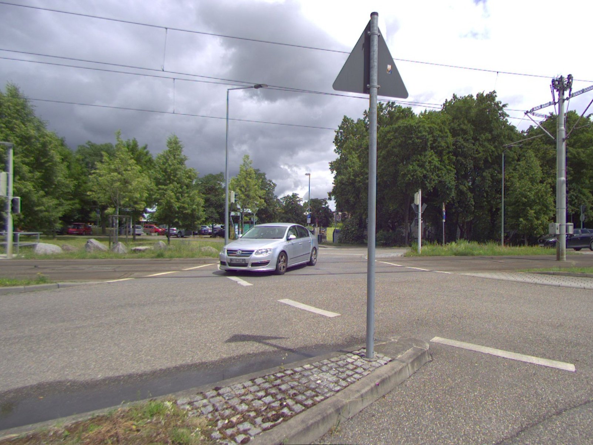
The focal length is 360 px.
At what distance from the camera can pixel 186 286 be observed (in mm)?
8190

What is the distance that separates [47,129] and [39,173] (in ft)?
8.51

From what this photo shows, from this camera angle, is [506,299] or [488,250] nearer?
[506,299]

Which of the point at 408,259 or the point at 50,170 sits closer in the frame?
the point at 408,259

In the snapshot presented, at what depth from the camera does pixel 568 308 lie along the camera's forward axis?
6.16 m

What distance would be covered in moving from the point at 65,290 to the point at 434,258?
12503mm

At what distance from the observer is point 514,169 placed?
33.0m

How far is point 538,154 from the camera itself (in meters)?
34.8

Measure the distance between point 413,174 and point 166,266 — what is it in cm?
2514

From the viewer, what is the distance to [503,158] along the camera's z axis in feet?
121

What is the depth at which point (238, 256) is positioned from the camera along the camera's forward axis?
34.0 ft

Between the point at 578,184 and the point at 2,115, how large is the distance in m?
50.2

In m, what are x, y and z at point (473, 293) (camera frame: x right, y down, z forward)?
(3.72, 1.43, 7.39)

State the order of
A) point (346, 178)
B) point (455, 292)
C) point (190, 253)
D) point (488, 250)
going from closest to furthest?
1. point (455, 292)
2. point (190, 253)
3. point (488, 250)
4. point (346, 178)

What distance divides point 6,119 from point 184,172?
35.4 feet

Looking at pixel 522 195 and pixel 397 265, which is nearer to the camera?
pixel 397 265

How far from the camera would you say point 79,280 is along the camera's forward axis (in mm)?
8396

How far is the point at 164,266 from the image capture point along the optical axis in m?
11.5

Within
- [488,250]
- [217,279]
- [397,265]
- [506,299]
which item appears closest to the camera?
[506,299]

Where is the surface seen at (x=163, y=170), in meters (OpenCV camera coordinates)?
(-10.49, -3.92, 29.78)

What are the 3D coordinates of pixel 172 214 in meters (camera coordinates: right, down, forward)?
(-9.51, -0.59, 29.07)

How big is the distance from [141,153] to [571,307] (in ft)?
114

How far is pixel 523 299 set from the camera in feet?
22.6
